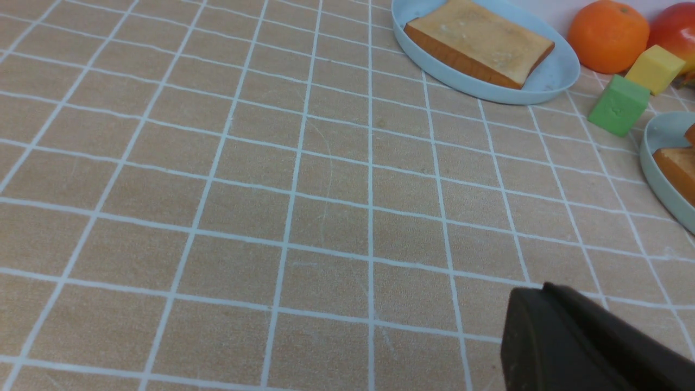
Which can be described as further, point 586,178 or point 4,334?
point 586,178

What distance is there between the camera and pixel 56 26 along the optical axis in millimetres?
345

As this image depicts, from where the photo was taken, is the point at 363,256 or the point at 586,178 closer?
the point at 363,256

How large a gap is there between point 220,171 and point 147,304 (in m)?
0.09

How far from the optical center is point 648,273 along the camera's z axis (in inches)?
12.76

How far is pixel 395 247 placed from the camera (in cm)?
28.4

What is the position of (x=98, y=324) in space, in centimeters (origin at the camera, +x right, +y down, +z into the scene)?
(-11.1, 5.4, 21.6)

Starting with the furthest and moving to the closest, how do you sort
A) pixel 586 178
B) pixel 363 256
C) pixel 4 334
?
pixel 586 178 → pixel 363 256 → pixel 4 334

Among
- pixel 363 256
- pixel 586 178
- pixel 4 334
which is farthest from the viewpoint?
pixel 586 178

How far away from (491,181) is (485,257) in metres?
0.07

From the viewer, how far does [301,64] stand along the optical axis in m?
0.39

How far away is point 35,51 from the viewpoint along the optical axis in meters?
0.32

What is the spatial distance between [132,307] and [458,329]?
16.0cm

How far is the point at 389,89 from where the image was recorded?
1.299ft

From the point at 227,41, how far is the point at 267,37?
35 mm

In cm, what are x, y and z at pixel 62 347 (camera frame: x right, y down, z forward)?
(-12.1, 6.1, 20.6)

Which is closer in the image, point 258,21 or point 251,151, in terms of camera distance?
point 251,151

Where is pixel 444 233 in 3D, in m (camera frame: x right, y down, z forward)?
(0.057, 0.019, 0.300)

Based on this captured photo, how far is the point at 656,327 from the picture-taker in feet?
0.95

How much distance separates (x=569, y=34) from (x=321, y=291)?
425 mm

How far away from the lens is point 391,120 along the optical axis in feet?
1.21

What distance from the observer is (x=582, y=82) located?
19.12 inches
